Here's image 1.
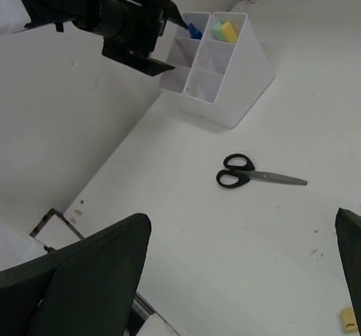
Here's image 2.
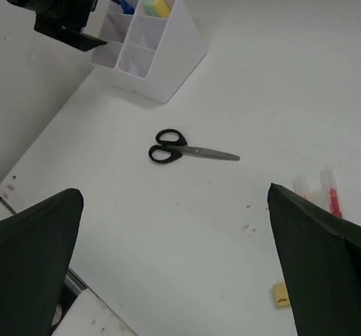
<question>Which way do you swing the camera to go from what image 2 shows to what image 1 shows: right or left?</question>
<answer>left</answer>
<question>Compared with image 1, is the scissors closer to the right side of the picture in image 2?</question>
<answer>no</answer>
